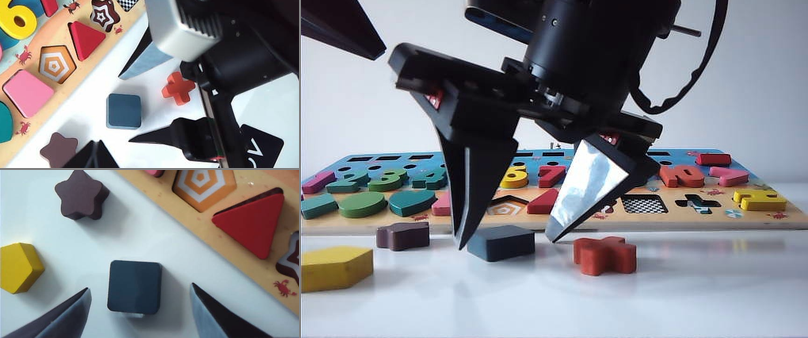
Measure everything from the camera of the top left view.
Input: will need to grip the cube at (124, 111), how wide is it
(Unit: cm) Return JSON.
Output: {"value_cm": 3.5}
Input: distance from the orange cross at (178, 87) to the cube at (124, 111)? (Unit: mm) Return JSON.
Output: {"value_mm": 65}
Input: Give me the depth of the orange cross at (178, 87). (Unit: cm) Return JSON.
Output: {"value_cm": 28.8}
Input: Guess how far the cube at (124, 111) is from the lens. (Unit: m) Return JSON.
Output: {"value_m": 0.266}
